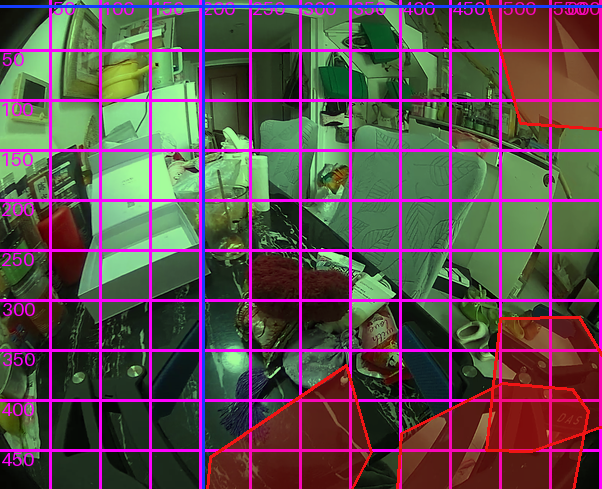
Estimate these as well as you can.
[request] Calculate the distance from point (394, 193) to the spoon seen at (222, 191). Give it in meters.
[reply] 0.446
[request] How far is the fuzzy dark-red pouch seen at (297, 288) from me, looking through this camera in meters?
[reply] 0.191
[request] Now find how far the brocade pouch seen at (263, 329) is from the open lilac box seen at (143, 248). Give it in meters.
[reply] 0.365
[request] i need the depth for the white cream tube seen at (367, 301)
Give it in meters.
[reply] 0.264
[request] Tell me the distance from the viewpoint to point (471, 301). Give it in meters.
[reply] 1.139
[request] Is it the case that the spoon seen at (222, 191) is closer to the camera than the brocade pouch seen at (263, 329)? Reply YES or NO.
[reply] NO
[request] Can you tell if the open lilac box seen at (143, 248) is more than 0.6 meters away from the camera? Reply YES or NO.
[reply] NO
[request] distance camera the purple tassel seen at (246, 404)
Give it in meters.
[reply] 0.180
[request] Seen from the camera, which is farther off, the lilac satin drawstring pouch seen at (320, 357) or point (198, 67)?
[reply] point (198, 67)
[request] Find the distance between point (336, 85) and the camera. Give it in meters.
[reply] 1.533
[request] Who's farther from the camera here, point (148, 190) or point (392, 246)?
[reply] point (392, 246)
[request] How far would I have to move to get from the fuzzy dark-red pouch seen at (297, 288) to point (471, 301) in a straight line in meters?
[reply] 1.461
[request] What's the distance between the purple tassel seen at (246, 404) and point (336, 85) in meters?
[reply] 2.084
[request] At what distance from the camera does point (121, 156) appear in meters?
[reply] 0.449
